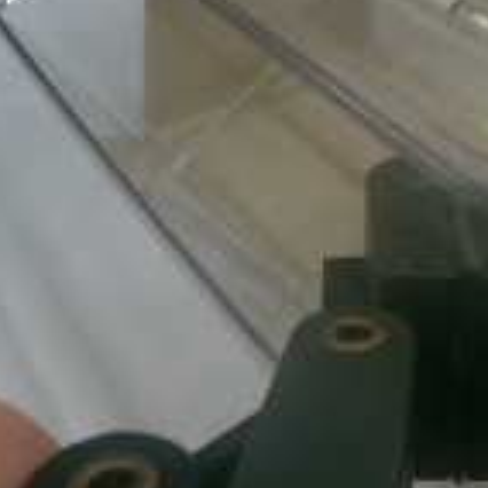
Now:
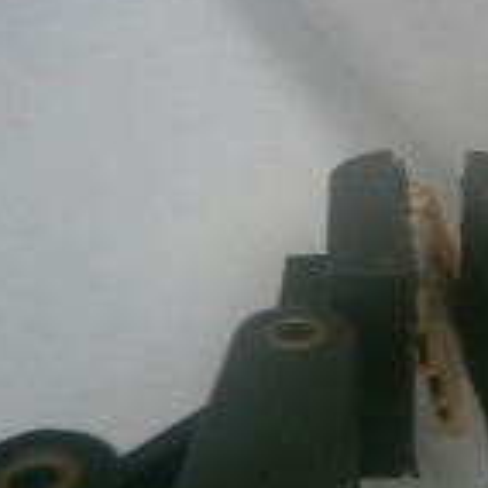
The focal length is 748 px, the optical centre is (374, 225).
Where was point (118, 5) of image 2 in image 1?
out of view
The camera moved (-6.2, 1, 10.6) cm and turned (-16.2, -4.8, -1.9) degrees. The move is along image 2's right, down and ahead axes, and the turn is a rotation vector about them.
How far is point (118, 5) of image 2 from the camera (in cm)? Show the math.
In image 1: out of view, so can't triangulate
Estimated depth ~ 16.6 cm
